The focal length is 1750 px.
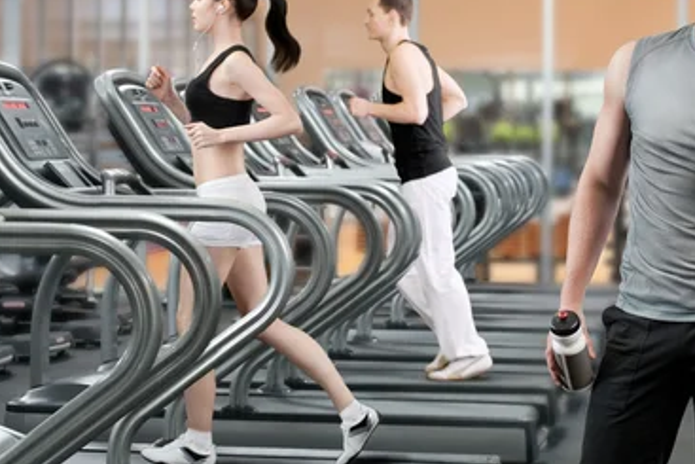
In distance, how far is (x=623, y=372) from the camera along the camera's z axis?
2.68m

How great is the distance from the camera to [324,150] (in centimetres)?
742

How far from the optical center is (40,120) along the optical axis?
185 inches

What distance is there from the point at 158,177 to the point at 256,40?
24.5ft

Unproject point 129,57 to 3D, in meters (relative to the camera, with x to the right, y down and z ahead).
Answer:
(-1.53, -1.23, 12.39)

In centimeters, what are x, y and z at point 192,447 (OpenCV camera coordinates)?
(-40, 55, 449)

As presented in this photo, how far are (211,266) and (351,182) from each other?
198cm

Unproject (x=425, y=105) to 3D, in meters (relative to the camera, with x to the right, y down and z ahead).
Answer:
(0.26, -0.43, 5.96)

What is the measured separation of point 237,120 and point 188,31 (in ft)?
26.7

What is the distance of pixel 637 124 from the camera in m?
2.67

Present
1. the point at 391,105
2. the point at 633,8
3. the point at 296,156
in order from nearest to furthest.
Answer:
1. the point at 391,105
2. the point at 296,156
3. the point at 633,8

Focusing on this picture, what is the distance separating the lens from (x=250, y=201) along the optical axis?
4.50 metres

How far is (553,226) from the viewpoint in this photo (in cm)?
1213

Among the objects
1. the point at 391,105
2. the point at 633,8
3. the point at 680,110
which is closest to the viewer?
the point at 680,110

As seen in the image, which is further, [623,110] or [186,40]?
[186,40]

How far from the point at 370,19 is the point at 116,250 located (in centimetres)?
305

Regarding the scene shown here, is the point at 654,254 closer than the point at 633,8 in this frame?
Yes

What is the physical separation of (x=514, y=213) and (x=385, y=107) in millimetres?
3224

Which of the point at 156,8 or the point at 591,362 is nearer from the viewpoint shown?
the point at 591,362

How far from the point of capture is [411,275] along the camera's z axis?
247 inches

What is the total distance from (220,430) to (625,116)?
2.78 meters

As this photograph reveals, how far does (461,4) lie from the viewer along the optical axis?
12128mm

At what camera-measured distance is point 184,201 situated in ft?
12.9
